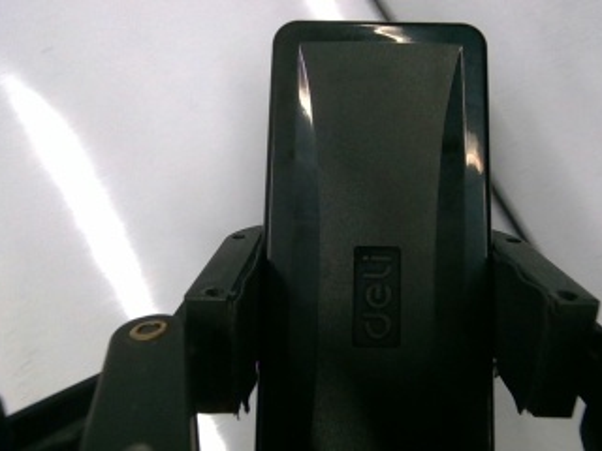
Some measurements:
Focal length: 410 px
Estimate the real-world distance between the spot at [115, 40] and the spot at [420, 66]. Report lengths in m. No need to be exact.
0.09 metres
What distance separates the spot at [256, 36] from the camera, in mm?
125 millimetres
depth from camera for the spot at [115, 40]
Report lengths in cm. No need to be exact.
13 centimetres
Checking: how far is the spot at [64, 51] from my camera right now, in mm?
126 millimetres
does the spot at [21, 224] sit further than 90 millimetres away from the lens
yes
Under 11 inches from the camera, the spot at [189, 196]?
yes
